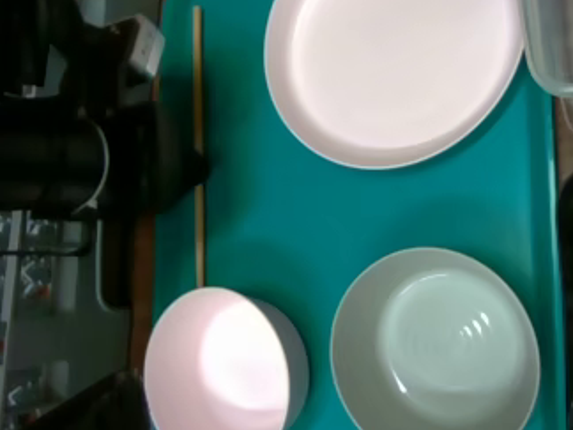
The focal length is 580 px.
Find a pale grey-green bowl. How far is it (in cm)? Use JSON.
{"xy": [434, 345], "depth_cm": 35.9}
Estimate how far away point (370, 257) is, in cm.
38.7
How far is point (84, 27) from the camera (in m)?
0.341
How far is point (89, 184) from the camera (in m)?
0.322
